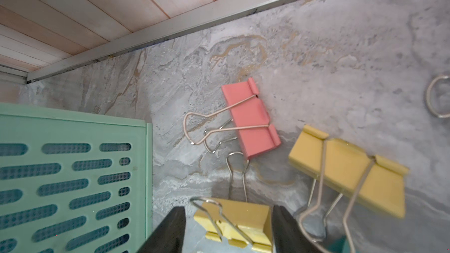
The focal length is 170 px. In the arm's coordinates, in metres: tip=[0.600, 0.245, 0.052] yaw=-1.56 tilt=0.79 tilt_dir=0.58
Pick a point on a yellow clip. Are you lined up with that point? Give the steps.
Yellow clip: at (240, 220)
Going straight down, the gripper lands at: (250, 201)
Offset right in the image ≈ 0.002 m
Offset up in the image ≈ -0.005 m
Image right, in the arm's axes = (cos(yaw), sin(yaw)) = (cos(-1.56), sin(-1.56)) = (0.011, -1.000)
Image up, in the arm's axes = (-sin(yaw), cos(yaw)) = (1.000, 0.011)
Move = offset right × image right + offset up × image up = 0.002 × (0.011, -1.000) + (-0.005) × (1.000, 0.011) = (-0.005, -0.002) m
Goal = tip + move = (0.600, 0.245) + (-0.005, -0.002) = (0.595, 0.243) m
Distance to move = √((-0.005)² + (-0.002)²) = 0.005 m
Lined up (within 0.02 m)? 0.005 < 0.02, so yes
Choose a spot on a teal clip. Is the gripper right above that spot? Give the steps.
Teal clip: at (345, 251)
Going straight down, the gripper lands at: (250, 201)
Offset right in the image ≈ 0.056 m
Offset up in the image ≈ -0.017 m
Image right, in the arm's axes = (cos(yaw), sin(yaw)) = (cos(-1.56), sin(-1.56)) = (0.011, -1.000)
Image up, in the arm's axes = (-sin(yaw), cos(yaw)) = (1.000, 0.011)
Move = offset right × image right + offset up × image up = 0.056 × (0.011, -1.000) + (-0.017) × (1.000, 0.011) = (-0.016, -0.056) m
Goal = tip + move = (0.600, 0.245) + (-0.016, -0.056) = (0.584, 0.189) m
Distance to move = √((-0.016)² + (-0.056)²) = 0.058 m
Lined up (within 0.02 m)? 0.058 ≥ 0.02, so no
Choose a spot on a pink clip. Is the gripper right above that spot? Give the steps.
Pink clip: at (250, 119)
Going straight down, the gripper lands at: (250, 201)
Offset right in the image ≈ 0.007 m
Offset up in the image ≈ 0.053 m
Image right, in the arm's axes = (cos(yaw), sin(yaw)) = (cos(-1.56), sin(-1.56)) = (0.011, -1.000)
Image up, in the arm's axes = (-sin(yaw), cos(yaw)) = (1.000, 0.011)
Move = offset right × image right + offset up × image up = 0.007 × (0.011, -1.000) + 0.053 × (1.000, 0.011) = (0.053, -0.006) m
Goal = tip + move = (0.600, 0.245) + (0.053, -0.006) = (0.653, 0.239) m
Distance to move = √(0.053² + (-0.006)²) = 0.053 m
Lined up (within 0.02 m)? 0.053 ≥ 0.02, so no
